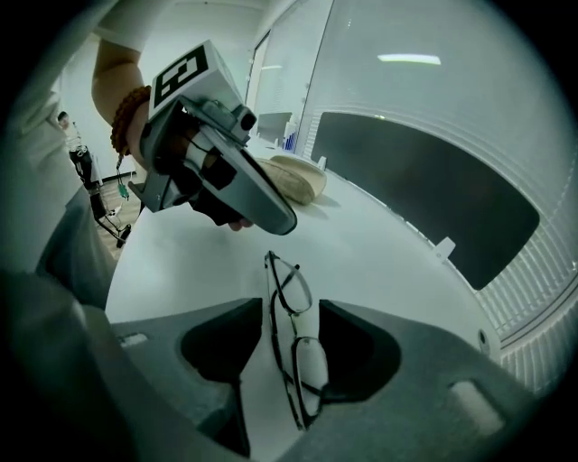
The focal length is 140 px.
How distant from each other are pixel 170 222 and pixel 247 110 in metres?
0.187

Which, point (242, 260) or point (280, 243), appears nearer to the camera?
point (242, 260)

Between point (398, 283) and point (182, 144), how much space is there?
1.010 feet

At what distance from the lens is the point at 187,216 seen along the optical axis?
0.186m

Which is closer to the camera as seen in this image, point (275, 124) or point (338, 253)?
point (338, 253)

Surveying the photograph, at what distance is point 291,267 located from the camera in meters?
0.161

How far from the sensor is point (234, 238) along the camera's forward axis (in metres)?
0.175

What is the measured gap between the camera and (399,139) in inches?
11.68

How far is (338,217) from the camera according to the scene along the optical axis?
0.275 m

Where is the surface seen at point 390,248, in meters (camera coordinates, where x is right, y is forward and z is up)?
(0.204, 0.234, -0.034)

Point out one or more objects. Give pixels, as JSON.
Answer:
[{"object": "glasses", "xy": [289, 325]}]

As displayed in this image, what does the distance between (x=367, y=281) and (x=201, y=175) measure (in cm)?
21.9

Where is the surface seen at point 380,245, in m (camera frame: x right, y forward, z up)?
(0.178, 0.234, -0.028)

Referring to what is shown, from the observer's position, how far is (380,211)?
1.202 feet

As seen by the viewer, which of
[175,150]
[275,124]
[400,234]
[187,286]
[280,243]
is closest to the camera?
[175,150]

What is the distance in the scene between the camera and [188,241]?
0.503 feet

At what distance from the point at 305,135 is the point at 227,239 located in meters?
0.762

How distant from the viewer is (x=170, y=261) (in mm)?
127
